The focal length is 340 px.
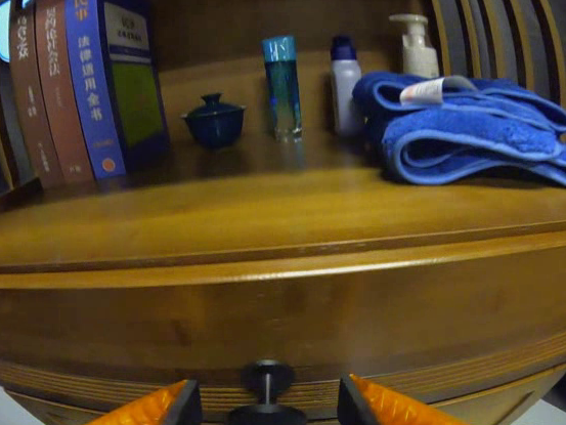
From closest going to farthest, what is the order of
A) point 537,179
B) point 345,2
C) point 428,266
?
point 428,266
point 537,179
point 345,2

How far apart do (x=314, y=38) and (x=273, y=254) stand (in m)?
0.434

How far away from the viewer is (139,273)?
0.417ft

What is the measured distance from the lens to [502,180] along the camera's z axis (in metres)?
0.195

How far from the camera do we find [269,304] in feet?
0.403

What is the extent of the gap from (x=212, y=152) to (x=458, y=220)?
11.67 inches

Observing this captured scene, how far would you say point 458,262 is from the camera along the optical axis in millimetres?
117

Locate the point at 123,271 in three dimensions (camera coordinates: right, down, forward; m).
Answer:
(-0.068, 0.028, 0.129)

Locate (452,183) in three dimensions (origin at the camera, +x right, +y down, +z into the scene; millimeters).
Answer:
(106, -23, 190)

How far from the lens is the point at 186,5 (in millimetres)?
396

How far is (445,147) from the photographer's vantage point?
0.191 metres

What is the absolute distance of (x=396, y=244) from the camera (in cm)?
12.8

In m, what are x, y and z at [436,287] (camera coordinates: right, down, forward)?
(0.062, 0.033, 0.122)

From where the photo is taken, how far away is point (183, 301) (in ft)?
0.401

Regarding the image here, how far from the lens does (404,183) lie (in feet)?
0.641

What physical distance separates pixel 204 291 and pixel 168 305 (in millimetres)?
18

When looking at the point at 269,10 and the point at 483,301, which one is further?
the point at 269,10

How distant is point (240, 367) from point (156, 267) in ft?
0.212

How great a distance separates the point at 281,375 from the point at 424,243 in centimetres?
9.1

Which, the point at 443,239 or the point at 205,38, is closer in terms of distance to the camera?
the point at 443,239

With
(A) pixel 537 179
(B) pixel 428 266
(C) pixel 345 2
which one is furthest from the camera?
(C) pixel 345 2

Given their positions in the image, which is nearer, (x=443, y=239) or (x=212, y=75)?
(x=443, y=239)

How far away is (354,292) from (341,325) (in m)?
0.019
